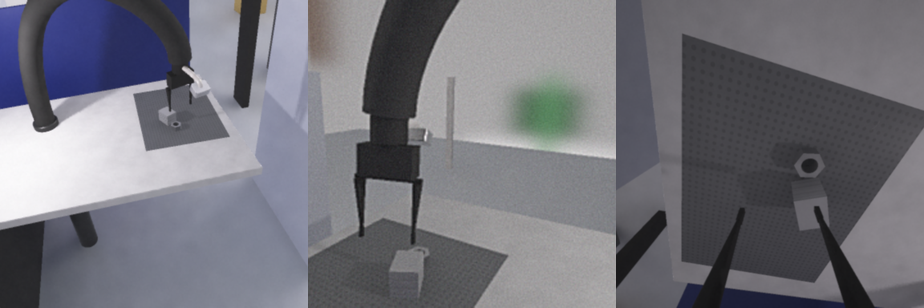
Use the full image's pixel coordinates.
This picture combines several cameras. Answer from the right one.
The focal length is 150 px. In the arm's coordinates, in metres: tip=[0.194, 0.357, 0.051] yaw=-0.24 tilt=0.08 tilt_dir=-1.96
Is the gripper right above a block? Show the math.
Block: pixel (807, 201)
Going straight down, the gripper lands at: (779, 180)
Gap right in the picture ≈ 0.032 m
Gap up in the picture ≈ 0.000 m
Picture right, in the arm's axes = (cos(yaw), sin(yaw)) = (cos(-0.24), sin(-0.24)) = (0.971, -0.238)
Picture up, in the arm's axes = (-sin(yaw), cos(yaw)) = (0.238, 0.971)
Move = gap right · picture right + gap up · picture up = 0.032 · (0.971, -0.238) + 0.000 · (0.238, 0.971) = (0.031, -0.008) m
New position = tip + move = (0.194, 0.357) + (0.031, -0.008) = (0.225, 0.349) m
Distance to move = √(0.031² + (-0.008)²) = 0.032 m
Lined up (within 0.02 m)? 0.032 ≥ 0.02, so no
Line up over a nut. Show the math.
Nut: pixel (810, 169)
Going straight down, the gripper lands at: (779, 180)
Gap right in the picture ≈ 0.041 m
Gap up in the picture ≈ 0.023 m
Picture right, in the arm's axes = (cos(yaw), sin(yaw)) = (cos(-0.24), sin(-0.24)) = (0.971, -0.238)
Picture up, in the arm's axes = (-sin(yaw), cos(yaw)) = (0.238, 0.971)
Move = gap right · picture right + gap up · picture up = 0.041 · (0.971, -0.238) + 0.023 · (0.238, 0.971) = (0.045, 0.013) m
New position = tip + move = (0.194, 0.357) + (0.045, 0.013) = (0.239, 0.370) m
Distance to move = √(0.045² + 0.013²) = 0.047 m
Lined up already (within 0.02 m)? 0.047 ≥ 0.02, so no
